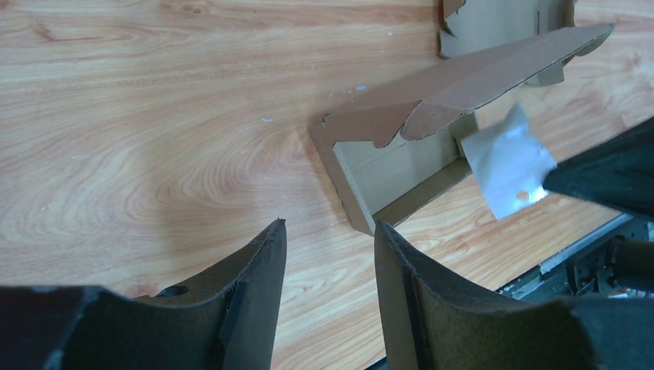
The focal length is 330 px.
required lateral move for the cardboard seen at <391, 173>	Right.
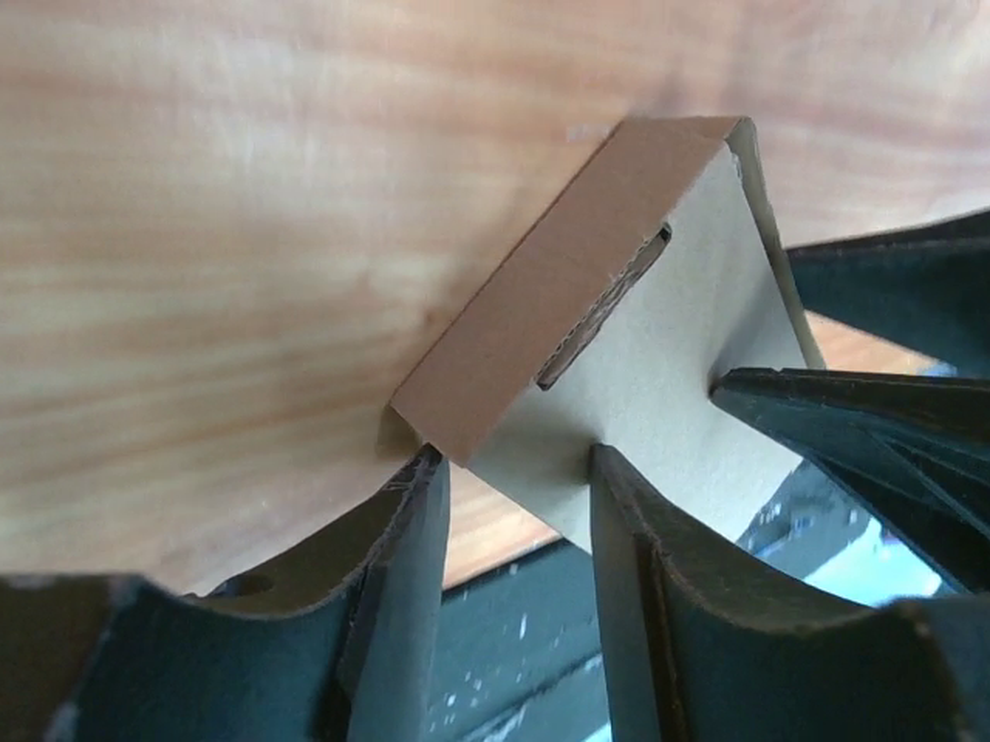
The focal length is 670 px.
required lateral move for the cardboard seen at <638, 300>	Right.
